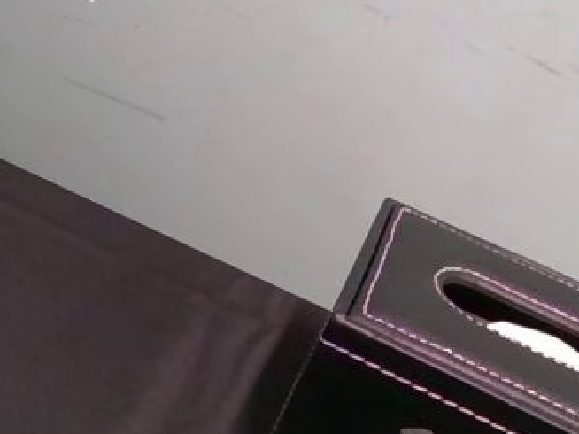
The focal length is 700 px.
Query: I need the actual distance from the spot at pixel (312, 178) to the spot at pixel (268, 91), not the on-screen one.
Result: 9.7 centimetres.
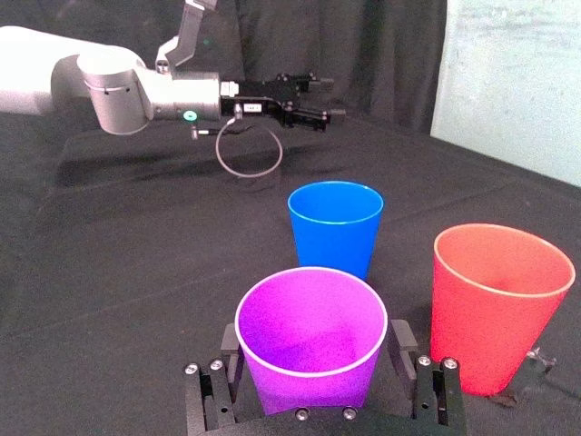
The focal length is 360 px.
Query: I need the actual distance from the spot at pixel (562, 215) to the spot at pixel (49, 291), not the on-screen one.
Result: 49.9 centimetres.
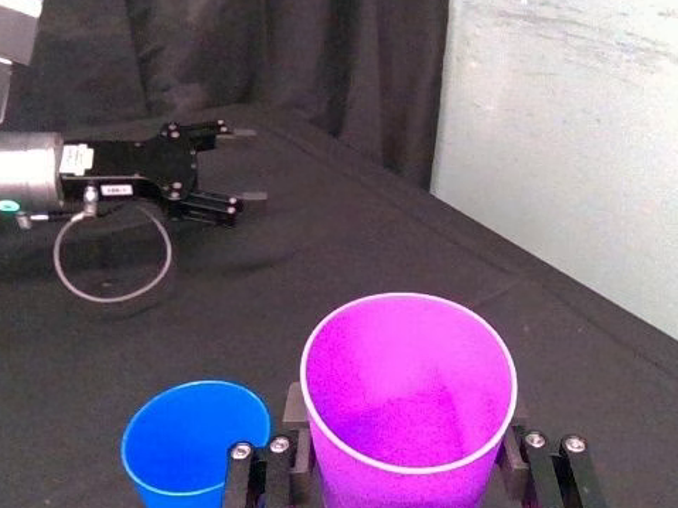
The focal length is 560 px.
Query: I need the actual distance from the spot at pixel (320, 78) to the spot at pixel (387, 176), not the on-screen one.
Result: 32.2 centimetres.
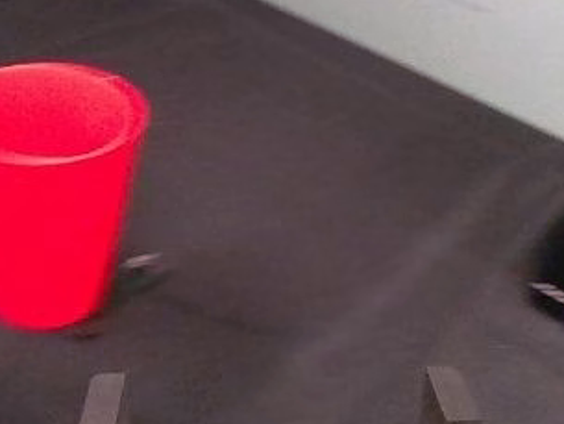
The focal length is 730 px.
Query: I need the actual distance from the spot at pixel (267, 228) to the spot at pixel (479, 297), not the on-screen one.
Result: 10.0 centimetres.
